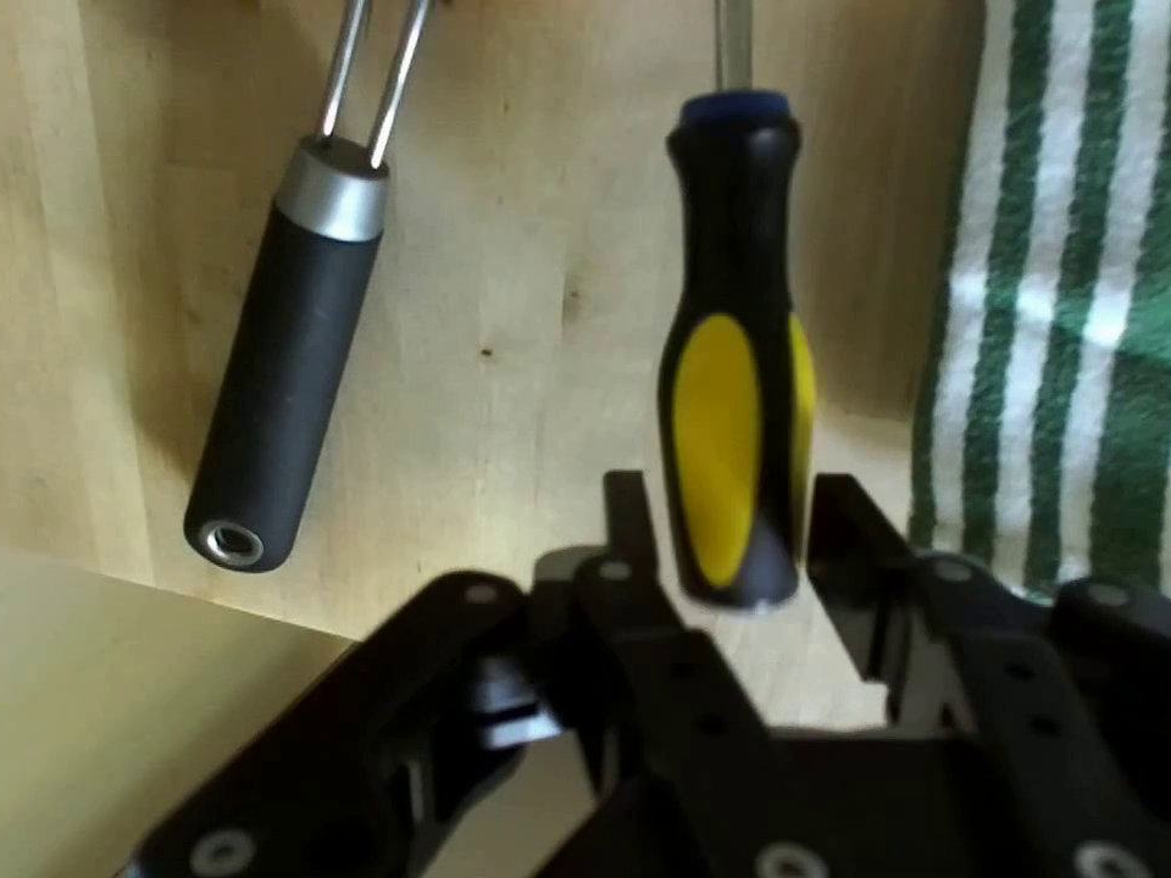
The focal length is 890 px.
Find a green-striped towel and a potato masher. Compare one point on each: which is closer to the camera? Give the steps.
Green-striped towel: at (1116, 340), depth: about 16.8 cm
Potato masher: at (287, 366), depth: about 22.7 cm
Comparison: 16.8 < 22.7
Answer: green-striped towel
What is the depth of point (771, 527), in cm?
15.0
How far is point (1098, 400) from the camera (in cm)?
17.2
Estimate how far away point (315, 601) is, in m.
0.284
